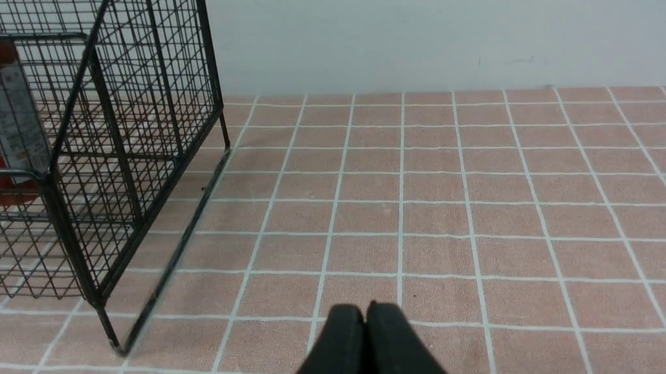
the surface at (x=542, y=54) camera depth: 575 millimeters
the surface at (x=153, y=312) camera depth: 362 millimeters
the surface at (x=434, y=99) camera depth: 590 millimeters
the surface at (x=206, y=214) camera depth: 448 millimeters
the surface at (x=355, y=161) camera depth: 498 millimeters
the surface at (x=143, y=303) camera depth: 369 millimeters
